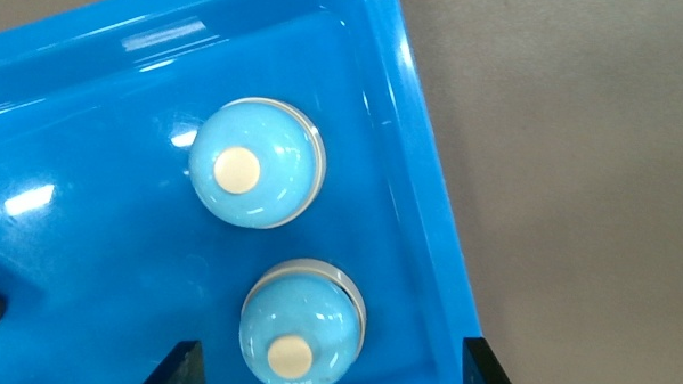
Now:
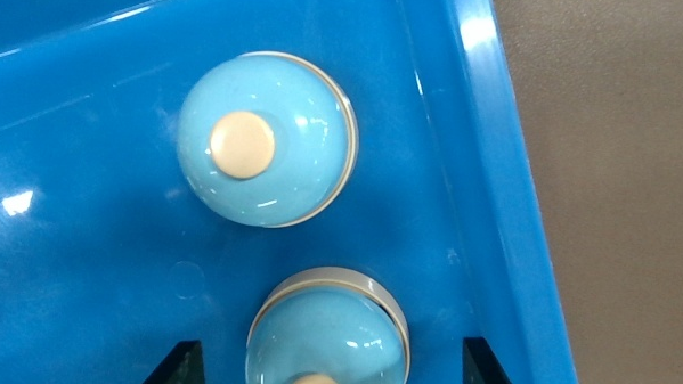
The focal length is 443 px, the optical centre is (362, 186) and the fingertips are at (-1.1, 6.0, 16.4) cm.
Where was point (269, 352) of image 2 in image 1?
[257, 322]
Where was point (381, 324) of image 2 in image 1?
[342, 302]
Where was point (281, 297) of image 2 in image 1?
[267, 281]
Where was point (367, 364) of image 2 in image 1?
[330, 330]
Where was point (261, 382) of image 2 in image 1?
[251, 343]
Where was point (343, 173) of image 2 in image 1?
[314, 186]
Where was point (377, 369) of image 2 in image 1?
[337, 335]
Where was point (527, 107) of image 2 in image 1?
[453, 138]
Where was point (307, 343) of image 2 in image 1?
[284, 313]
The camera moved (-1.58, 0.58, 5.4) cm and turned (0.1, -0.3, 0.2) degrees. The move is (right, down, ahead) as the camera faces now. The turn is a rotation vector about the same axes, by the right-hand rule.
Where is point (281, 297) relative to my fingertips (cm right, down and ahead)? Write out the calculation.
Match in image 1: (267, 281)
Lens distortion: small
Without the rotation = (267, 281) rotated by (-0.1, 0.3, -0.2) degrees = (270, 282)
Disparity in y = 282 - 297 = -15 px
Pixels from centre = 282 - 186 = 96 px
Depth = (focal length * move down - pixels from centre * move ahead) / disparity = (443 * 0.58 - 96 * 5.4) / (-15) = (256.94 - 518.4) / (-15) = -261.46 / (-15) = 17.4 cm
Right of the camera = (x - centre x) * depth / focal length = (281 - 362) * 17.4 / 443 = -3.2 cm
Down from the camera = (y - centre y) * depth / focal length = (297 - 186) * 17.4 / 443 = 4.4 cm
From the fingertips = (right, down, depth) - fingertips = (-3.2, 4.4, 17.4) - (-1.1, 6.0, 16.4) = (-2.1, -1.6, 1.0) cm
Would closing now pinch that exact spot? maybe
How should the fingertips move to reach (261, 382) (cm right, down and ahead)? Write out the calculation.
Match in image 1: (251, 343)
Lens distortion: small
Without the rotation = (251, 343) rotated by (-0.1, 0.3, -0.2) degrees = (254, 344)
Disparity in y = 344 - 382 = -38 px
Pixels from centre = 344 - 186 = 158 px
Depth = (focal length * move down - pixels from centre * move ahead) / disparity = (443 * 0.58 - 158 * 5.4) / (-38) = (256.94 - 853.2) / (-38) = -596.26 / (-38) = 15.7 cm
Right of the camera = (x - centre x) * depth / focal length = (261 - 362) * 15.7 / 443 = -3.6 cm
Down from the camera = (y - centre y) * depth / focal length = (382 - 186) * 15.7 / 443 = 6.9 cm
From the fingertips = (right, down, depth) - fingertips = (-3.6, 6.9, 15.7) - (-1.1, 6.0, 16.4) = (-2.5, 0.9, -0.7) cm
Would closing now pinch that exact spot? maybe
